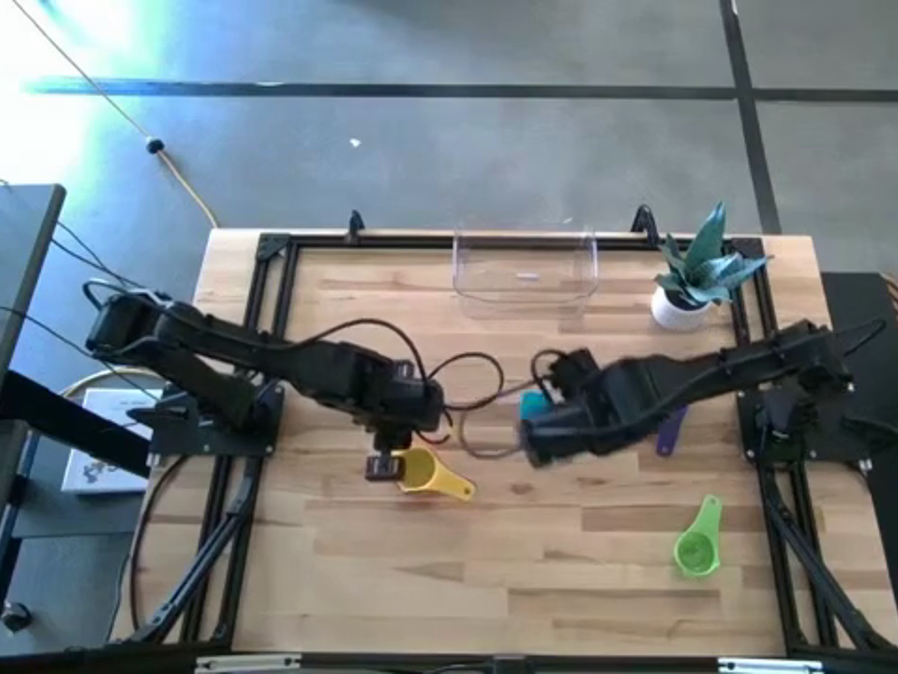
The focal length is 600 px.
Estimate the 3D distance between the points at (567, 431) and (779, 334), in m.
0.25
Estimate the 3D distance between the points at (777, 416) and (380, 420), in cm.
58.6
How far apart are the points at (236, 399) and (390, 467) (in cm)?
26.4
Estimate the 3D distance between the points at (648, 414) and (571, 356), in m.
0.18
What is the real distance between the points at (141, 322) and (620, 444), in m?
0.56
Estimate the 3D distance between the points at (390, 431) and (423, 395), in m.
0.14
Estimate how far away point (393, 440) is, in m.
0.87
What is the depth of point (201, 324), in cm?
66.4
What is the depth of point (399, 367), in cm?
89.5
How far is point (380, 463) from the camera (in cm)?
83.7
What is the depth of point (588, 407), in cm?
62.8
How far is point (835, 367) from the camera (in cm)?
66.4
